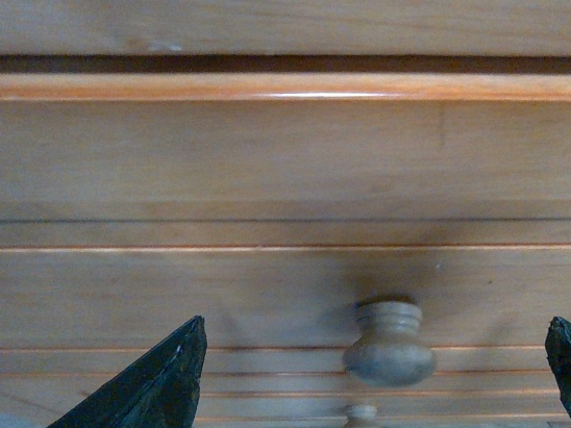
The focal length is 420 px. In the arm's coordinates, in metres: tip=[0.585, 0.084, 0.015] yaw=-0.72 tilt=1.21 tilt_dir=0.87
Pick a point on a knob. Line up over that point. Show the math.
Knob: pixel (389, 344)
Going straight down, the gripper lands at: (366, 327)
Error right in the image: about 0.006 m
Error up in the image: about -0.003 m
Image right, in the arm's axes = (cos(yaw), sin(yaw)) = (cos(-0.72), sin(-0.72)) = (0.752, -0.659)
Image up, in the arm's axes = (-sin(yaw), cos(yaw)) = (0.659, 0.752)
Move = error right * image right + error up * image up = 0.006 * (0.752, -0.659) + (-0.003) * (0.659, 0.752) = (0.003, -0.006) m
New position = tip + move = (0.585, 0.084) + (0.003, -0.006) = (0.588, 0.078) m
Length of the move = sqrt(0.003^2 + (-0.006)^2) = 0.007 m
Lined up already (within 0.02 m)? 0.007 < 0.02, so yes
